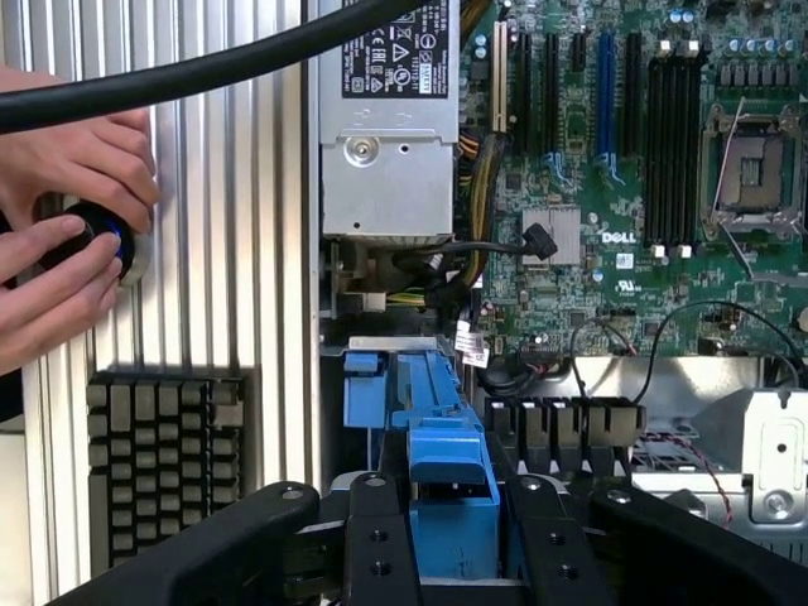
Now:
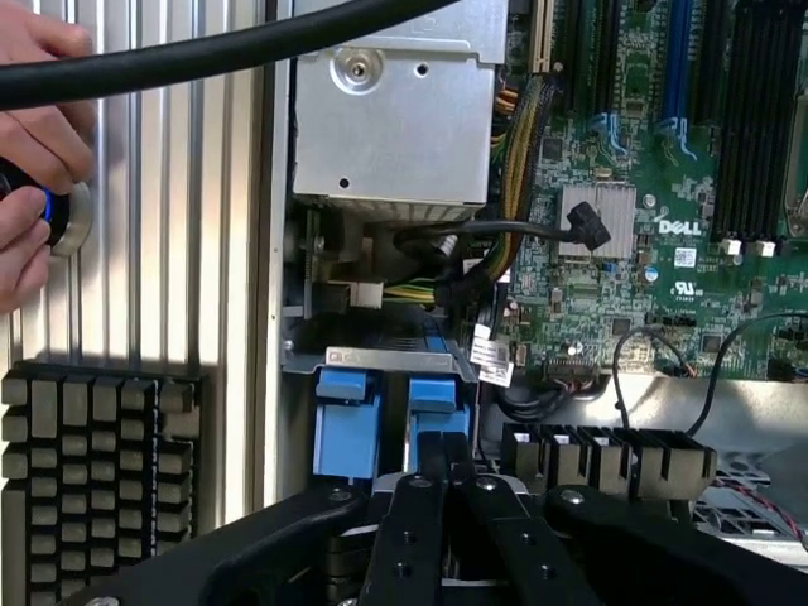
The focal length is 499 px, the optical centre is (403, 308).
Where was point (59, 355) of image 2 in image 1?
[125, 365]
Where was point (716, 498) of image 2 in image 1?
[657, 449]
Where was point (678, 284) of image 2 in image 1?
[620, 283]
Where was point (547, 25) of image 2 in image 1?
[502, 87]
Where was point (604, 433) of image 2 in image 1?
[562, 400]
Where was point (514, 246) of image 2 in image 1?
[482, 260]
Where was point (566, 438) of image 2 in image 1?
[532, 405]
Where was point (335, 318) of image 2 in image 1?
[353, 319]
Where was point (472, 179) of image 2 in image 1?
[442, 218]
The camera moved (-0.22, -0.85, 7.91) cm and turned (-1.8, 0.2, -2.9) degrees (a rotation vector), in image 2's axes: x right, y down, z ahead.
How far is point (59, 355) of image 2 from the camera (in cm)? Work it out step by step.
Same point in image 1: (125, 365)
Lens distortion: small
With the camera's turn undone = (125, 365) rotated by (1.8, -0.2, 2.9) degrees = (121, 335)
Parallax in x = 121 - 59 = 62 px
Pixels from centre = 121 - 403 = -282 px
Depth = (focal length * move right - pixels from centre * move ahead) / parallax = (499 * (-0.22) - (-282) * 7.91) / 62 = (-109.78 - (-2230.62)) / 62 = 2120.84 / 62 = 34.2 cm
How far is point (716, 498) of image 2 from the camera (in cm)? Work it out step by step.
Same point in image 1: (657, 449)
Lens distortion: small
With the camera's turn undone = (657, 449) rotated by (1.8, -0.2, 2.9) degrees = (646, 444)
Parallax in x = 646 - 716 = -70 px
Pixels from centre = 646 - 403 = 243 px
Depth = (focal length * move right - pixels from centre * move ahead) / parallax = (499 * (-0.22) - 243 * 7.91) / (-70) = (-109.78 - 1922.13) / (-70) = -2031.91 / (-70) = 29.0 cm
